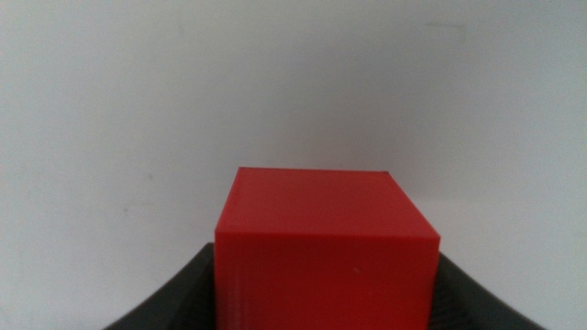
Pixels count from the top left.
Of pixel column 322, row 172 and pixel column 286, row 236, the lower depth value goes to pixel column 286, row 236.
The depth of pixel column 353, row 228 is 0.104 m.
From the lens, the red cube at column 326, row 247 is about 0.099 m away.
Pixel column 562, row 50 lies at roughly 0.169 m from the camera.
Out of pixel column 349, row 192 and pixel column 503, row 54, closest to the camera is pixel column 349, row 192.
